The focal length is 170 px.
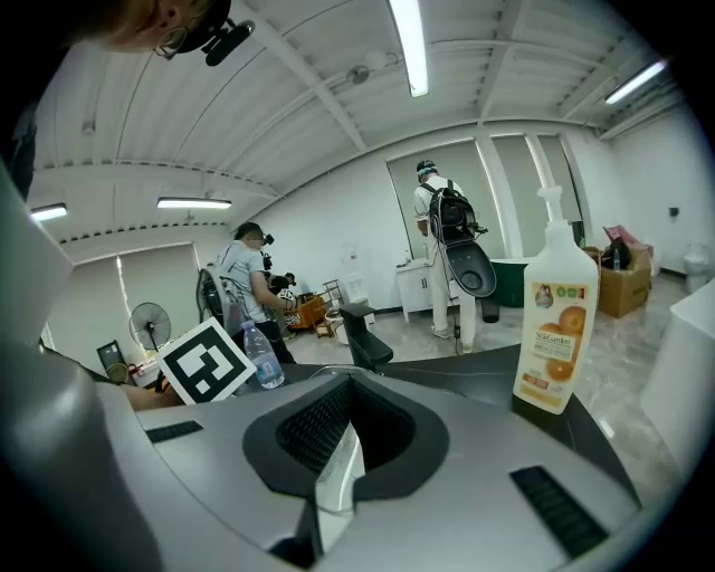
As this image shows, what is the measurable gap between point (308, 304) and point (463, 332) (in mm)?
2095

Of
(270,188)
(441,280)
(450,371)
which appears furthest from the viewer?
(270,188)

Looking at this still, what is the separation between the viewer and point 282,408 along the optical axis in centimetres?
6.2

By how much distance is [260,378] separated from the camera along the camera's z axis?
0.381m

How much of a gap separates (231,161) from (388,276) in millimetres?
2739

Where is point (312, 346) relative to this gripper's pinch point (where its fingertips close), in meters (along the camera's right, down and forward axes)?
(-0.564, 0.714, 2.064)

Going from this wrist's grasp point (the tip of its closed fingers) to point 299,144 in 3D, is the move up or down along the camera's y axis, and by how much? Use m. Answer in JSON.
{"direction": "up", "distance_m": 2.004}

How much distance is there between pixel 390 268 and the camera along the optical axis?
8.220ft

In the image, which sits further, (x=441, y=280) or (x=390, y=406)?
(x=441, y=280)

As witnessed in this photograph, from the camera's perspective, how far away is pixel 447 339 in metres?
1.559

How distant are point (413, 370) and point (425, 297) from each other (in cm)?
184.8

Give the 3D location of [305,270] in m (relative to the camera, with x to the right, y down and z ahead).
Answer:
(-0.896, -0.346, 2.993)

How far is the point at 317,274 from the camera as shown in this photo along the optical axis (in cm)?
292.5

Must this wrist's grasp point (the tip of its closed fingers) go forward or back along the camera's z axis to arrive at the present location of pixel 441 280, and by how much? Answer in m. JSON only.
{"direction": "forward", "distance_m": 1.375}

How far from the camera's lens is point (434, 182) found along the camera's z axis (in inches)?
44.88

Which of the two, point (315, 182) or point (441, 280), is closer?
point (441, 280)

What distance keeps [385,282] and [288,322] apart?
1681 mm

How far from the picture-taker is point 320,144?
1.911 meters

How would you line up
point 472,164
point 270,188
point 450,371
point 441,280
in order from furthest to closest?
point 270,188 → point 472,164 → point 441,280 → point 450,371

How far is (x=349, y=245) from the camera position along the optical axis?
240.3 centimetres

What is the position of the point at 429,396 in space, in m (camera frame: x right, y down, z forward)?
(0.037, 0.052, 0.071)

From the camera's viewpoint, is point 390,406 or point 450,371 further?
point 450,371

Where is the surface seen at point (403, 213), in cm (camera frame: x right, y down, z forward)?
(74.3, -115.2, 237.4)

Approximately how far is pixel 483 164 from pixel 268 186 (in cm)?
351.1

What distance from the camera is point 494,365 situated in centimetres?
26.9

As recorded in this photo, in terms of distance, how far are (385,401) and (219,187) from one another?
2.924m

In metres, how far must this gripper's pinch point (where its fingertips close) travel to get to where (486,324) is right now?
2.049
